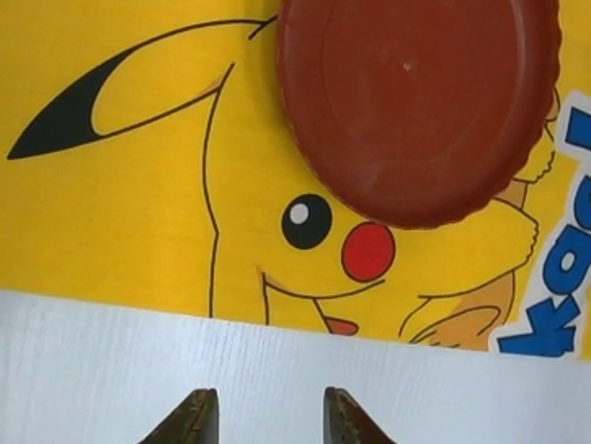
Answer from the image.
What's the z-distance of the red plate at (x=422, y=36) from the camera?
A) 1249 mm
B) 649 mm
C) 337 mm
D) 175 mm
C

What left-right shift would put the TCP in line with the red plate?
A) right: 80 mm
B) left: 80 mm
A

